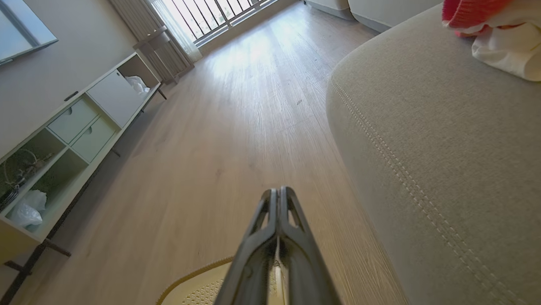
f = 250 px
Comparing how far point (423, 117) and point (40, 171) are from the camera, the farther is point (40, 171).
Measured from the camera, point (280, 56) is 1.80 meters away.
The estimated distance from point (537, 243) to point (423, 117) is 0.14 meters.
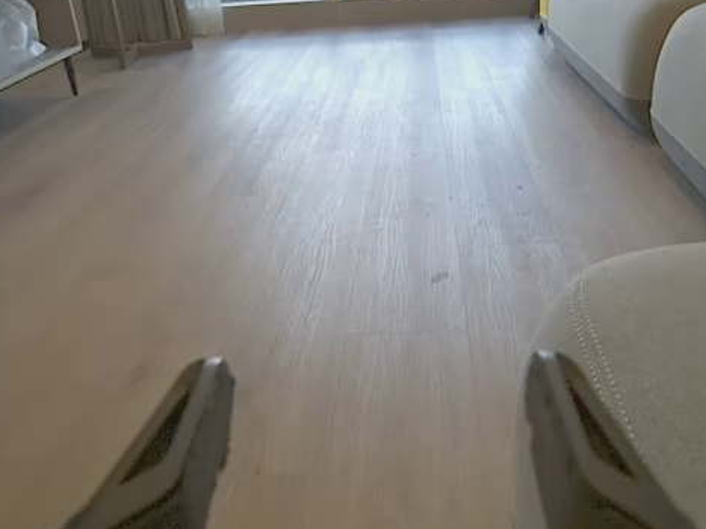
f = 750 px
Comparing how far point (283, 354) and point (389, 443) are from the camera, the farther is point (283, 354).
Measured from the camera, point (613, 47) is 1.78 meters away.
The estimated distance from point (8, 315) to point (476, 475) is 0.83 meters.
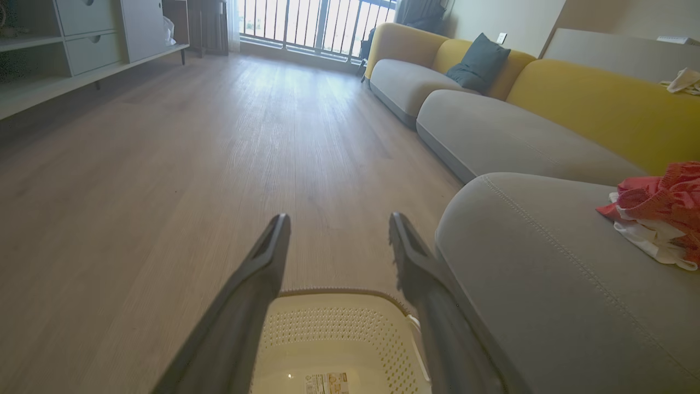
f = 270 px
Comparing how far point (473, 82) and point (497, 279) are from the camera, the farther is point (473, 82).
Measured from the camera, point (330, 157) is 1.29 meters away.
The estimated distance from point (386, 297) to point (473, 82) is 1.81 meters.
